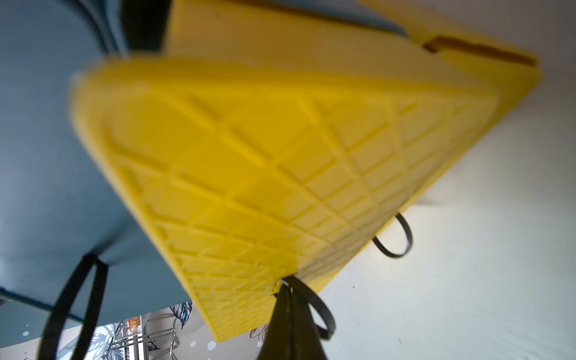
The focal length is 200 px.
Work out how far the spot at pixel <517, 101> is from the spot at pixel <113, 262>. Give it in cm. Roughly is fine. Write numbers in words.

twenty centimetres

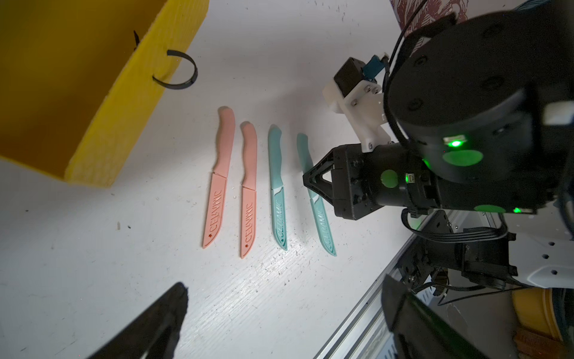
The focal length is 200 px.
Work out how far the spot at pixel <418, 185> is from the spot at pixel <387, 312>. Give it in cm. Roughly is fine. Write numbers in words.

ten centimetres

